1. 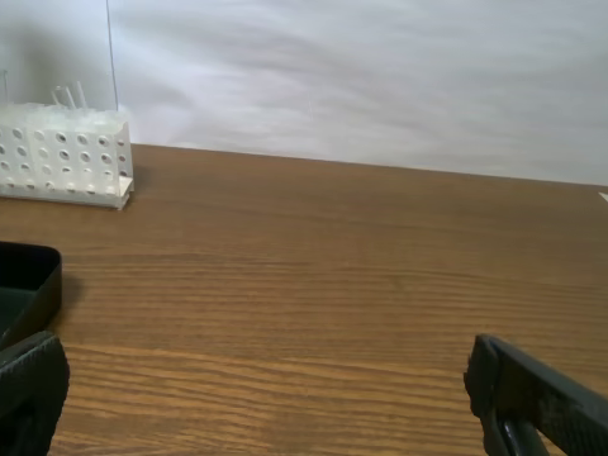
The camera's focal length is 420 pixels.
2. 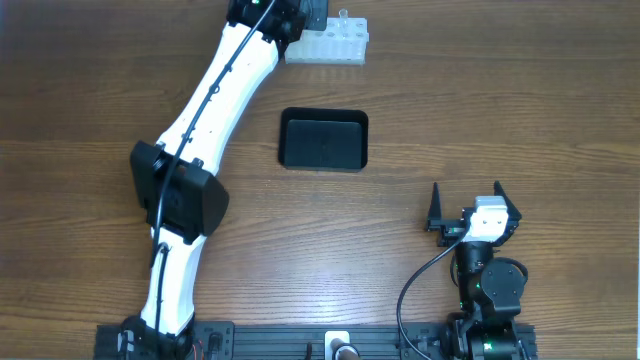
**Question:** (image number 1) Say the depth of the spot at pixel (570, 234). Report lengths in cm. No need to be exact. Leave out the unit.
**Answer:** 54

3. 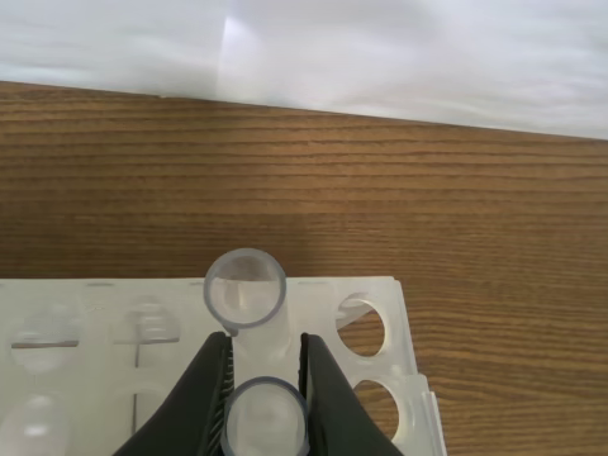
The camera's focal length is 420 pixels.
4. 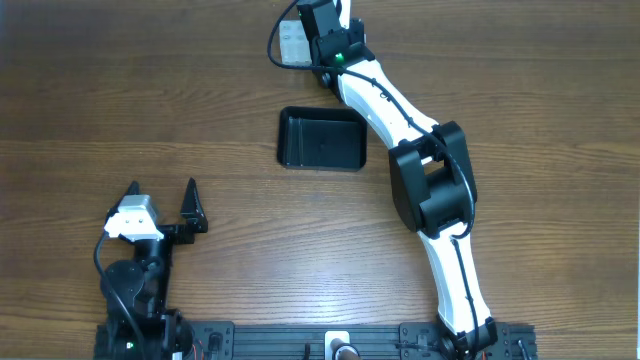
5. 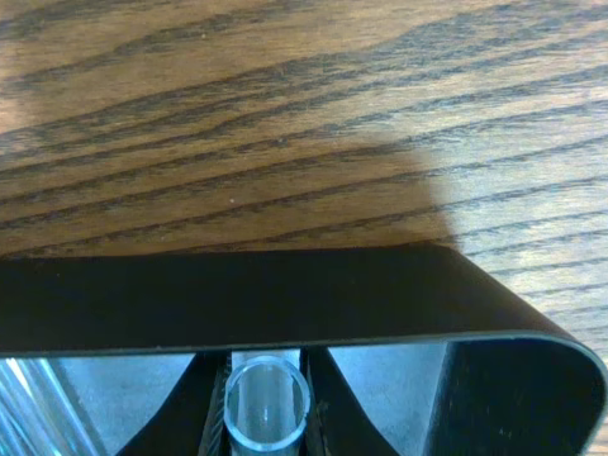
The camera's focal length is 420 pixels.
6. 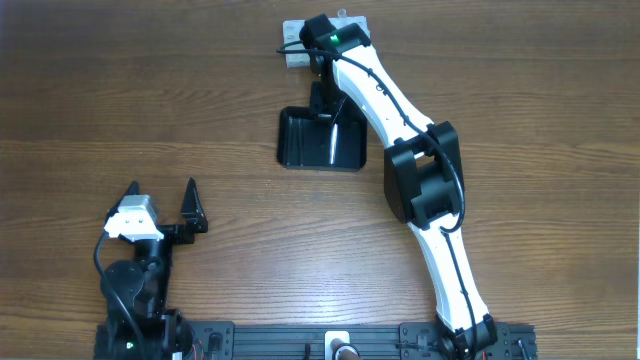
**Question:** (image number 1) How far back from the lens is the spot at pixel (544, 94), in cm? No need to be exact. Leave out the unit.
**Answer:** 60

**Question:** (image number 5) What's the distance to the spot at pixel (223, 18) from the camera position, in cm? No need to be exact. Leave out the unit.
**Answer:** 9

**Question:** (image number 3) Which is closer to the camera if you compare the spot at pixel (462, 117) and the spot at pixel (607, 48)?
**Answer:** spot at pixel (607, 48)

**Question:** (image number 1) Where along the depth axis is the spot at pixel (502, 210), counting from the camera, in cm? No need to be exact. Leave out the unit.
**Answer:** 57

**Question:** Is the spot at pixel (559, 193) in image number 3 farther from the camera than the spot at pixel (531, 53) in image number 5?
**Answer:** yes

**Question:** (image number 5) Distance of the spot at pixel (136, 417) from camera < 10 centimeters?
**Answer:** no

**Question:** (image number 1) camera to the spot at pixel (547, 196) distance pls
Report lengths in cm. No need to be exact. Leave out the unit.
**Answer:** 63

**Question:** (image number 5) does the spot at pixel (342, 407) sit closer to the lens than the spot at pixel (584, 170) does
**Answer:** yes

